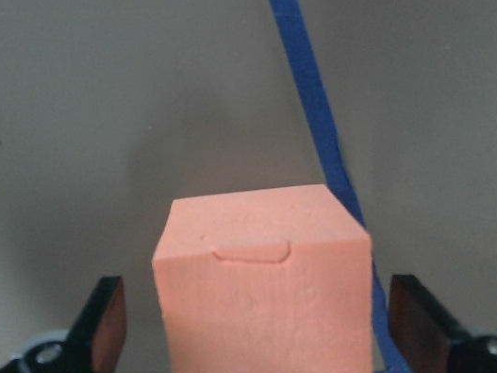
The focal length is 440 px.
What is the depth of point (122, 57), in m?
0.166
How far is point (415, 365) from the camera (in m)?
0.117
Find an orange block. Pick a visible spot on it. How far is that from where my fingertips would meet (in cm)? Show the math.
Where the fingertips would meet: at (256, 286), depth ≈ 15.9 cm
Orange block: at (264, 270), depth ≈ 12.1 cm
Ahead = object depth - fingertip depth = 12.1 - 15.9 = -3.8 cm
Right of the fingertips ≈ 0.0 cm
Down from the fingertips ≈ -1.3 cm
Straight-line distance = √(ahead² + right² + down²) = √((-3.8)² + 0.0² + (-1.3)²) = 4.0 cm
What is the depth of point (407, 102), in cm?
17.2
